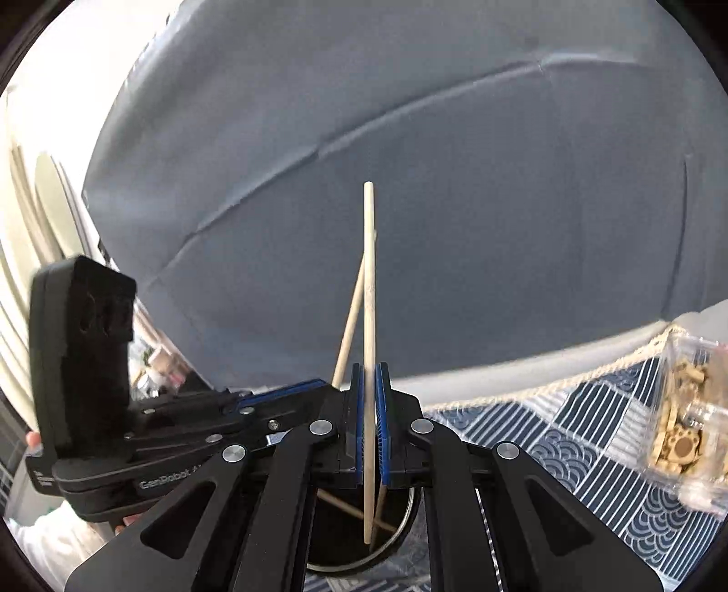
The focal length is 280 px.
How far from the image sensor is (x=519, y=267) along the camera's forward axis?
24.0 cm

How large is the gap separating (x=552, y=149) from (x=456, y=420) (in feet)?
0.983

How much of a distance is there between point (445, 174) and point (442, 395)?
0.889 ft

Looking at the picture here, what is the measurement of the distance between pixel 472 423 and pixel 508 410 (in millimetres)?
46

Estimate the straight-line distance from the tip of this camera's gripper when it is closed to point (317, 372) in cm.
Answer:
32.5

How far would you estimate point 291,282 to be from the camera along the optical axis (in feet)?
1.077

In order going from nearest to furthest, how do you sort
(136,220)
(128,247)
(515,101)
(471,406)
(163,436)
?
1. (163,436)
2. (515,101)
3. (471,406)
4. (136,220)
5. (128,247)

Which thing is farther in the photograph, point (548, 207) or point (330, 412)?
point (548, 207)

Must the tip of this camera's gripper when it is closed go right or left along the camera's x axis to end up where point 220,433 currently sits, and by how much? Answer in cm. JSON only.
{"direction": "left", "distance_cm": 6.1}

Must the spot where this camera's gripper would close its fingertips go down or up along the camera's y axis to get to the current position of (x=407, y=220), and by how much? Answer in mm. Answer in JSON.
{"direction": "up", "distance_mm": 111}

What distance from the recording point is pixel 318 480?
0.217ft

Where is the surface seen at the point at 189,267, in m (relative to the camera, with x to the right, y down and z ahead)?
(-0.266, -0.054, 0.368)

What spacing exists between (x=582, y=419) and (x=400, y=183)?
11.95 inches

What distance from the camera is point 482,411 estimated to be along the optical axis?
29.4 centimetres

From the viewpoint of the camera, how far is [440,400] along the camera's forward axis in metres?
0.342

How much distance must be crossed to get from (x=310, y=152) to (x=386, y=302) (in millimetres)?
175

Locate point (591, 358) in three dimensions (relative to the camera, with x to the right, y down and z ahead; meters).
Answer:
(0.282, 0.068, 0.256)

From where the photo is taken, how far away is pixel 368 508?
11.0 centimetres

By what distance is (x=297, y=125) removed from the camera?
8.39 inches

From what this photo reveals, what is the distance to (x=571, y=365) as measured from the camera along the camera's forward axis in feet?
0.883

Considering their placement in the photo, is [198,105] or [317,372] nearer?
[198,105]

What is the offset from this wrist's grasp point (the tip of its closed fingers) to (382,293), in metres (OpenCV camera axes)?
(0.020, -0.047, 0.174)

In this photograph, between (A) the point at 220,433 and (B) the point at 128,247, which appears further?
(B) the point at 128,247

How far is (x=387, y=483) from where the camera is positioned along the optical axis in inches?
2.62

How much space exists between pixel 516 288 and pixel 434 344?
0.122 m

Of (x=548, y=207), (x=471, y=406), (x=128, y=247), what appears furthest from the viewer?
(x=128, y=247)

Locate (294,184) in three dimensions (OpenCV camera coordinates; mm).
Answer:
(-67, -115, 249)
